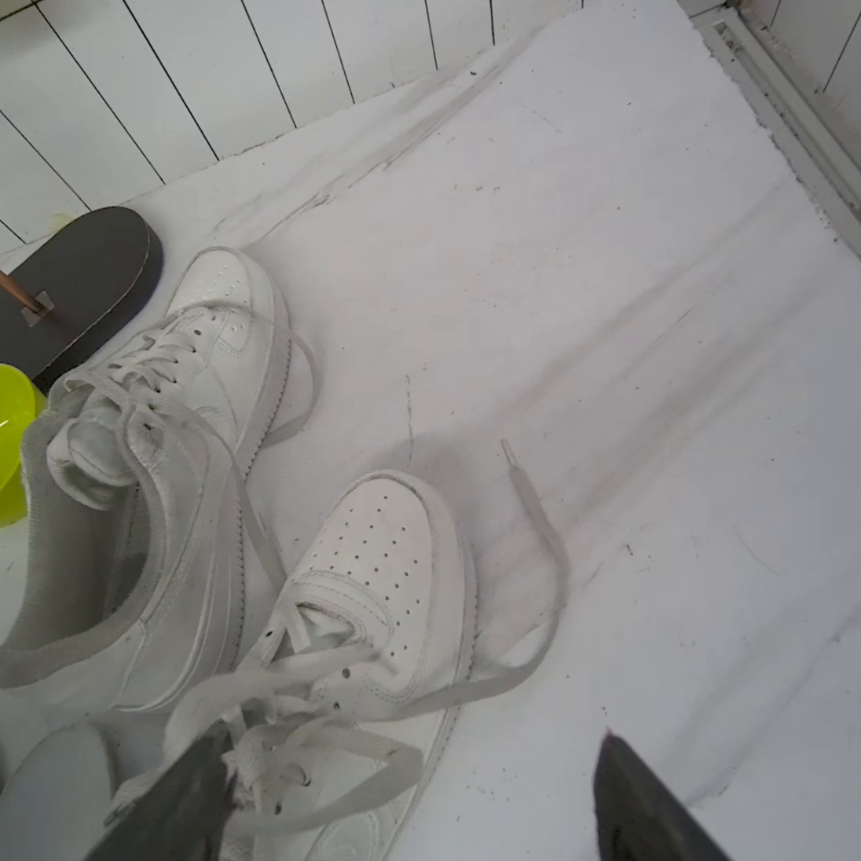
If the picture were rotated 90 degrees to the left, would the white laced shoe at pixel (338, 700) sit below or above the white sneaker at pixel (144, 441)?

Above.

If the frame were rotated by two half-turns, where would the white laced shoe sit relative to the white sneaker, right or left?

Right.

